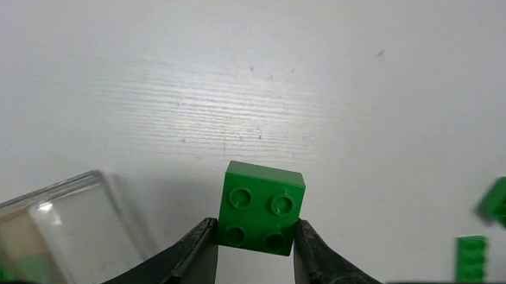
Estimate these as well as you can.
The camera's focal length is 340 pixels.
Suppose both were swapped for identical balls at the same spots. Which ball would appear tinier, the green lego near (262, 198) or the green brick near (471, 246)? the green brick
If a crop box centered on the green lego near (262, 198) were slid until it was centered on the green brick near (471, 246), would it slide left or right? right
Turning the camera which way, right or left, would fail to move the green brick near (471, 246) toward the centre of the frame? left
